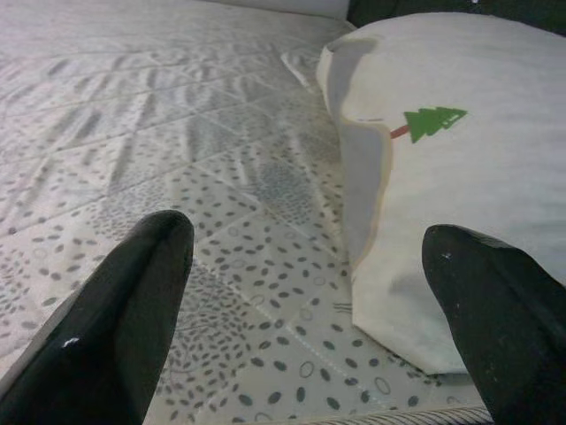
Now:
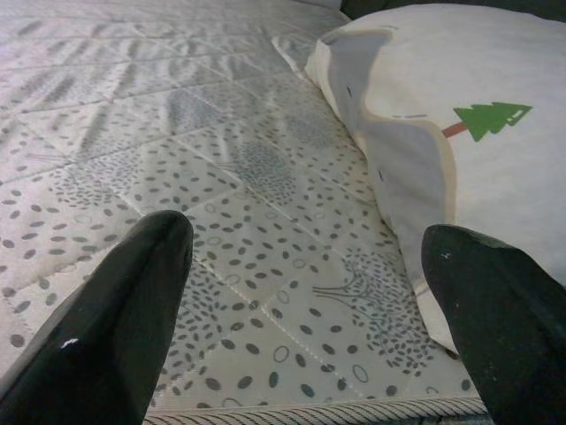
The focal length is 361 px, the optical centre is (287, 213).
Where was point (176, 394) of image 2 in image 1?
[212, 411]
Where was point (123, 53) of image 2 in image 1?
[142, 83]
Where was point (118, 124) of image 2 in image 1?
[143, 155]
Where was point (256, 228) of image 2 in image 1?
[276, 249]
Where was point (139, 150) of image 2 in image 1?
[164, 179]
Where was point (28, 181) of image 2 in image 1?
[68, 216]
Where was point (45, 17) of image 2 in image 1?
[70, 54]
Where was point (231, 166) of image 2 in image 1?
[250, 189]
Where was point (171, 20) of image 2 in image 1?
[184, 46]
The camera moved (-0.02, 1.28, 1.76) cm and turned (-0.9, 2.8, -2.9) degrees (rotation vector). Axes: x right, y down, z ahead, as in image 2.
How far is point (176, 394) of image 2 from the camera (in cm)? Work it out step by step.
Same point in image 1: (212, 411)
Lens distortion: small
With the camera's turn undone = (212, 411) rotated by (0.9, -2.8, 2.9) degrees = (184, 402)
Shift in x = 184 - 176 = 8 px, too small to triangulate
Depth ≈ 18.3 cm
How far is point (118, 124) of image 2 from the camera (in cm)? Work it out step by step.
Same point in image 1: (143, 155)
Lens distortion: small
With the camera's turn undone = (143, 155) rotated by (0.9, -2.8, 2.9) degrees = (125, 140)
Shift in y = 140 - 124 = 16 px
Pixels from centre = 140 - 213 = -73 px
Depth = (focal length × move down - pixels from centre × move ahead) / shift = (361 × 1.28 - (-73) × 1.76) / 16 = (462.08 - (-128.48)) / 16 = 590.56 / 16 = 36.9 cm
